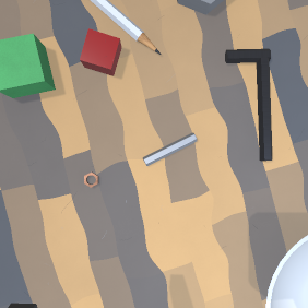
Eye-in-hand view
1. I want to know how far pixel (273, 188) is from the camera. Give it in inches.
11.4 in
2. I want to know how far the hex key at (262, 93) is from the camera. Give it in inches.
11.1 in
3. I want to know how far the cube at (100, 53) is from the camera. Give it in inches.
10.6 in
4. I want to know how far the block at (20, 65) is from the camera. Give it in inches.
10.2 in
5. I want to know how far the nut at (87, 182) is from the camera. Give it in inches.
11.1 in
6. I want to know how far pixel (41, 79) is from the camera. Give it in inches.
10.2 in
